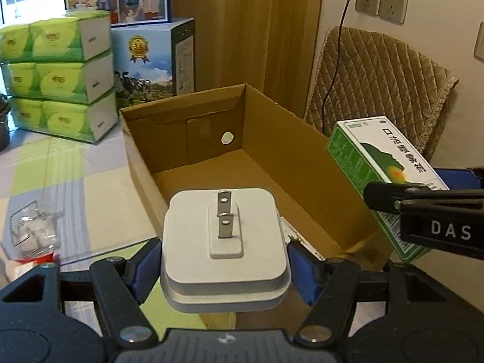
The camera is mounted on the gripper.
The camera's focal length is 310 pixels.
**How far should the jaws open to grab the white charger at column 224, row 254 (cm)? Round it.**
5

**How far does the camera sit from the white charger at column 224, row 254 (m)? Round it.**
0.13

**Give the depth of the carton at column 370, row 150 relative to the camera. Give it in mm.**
202

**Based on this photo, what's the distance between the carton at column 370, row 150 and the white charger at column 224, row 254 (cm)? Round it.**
14

